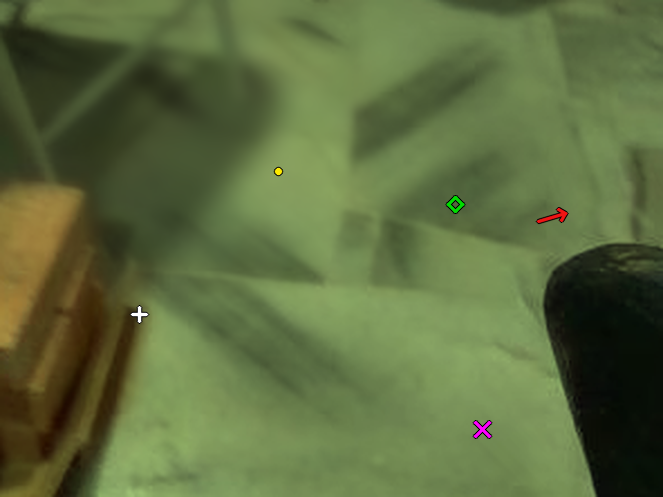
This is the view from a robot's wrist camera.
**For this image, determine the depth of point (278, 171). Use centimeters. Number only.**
122.3

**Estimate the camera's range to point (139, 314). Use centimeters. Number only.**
102.8

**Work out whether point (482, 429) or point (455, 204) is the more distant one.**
point (455, 204)

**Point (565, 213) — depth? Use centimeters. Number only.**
121.9

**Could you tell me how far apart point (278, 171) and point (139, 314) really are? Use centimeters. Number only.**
30.4

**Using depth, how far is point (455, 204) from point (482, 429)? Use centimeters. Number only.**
33.6

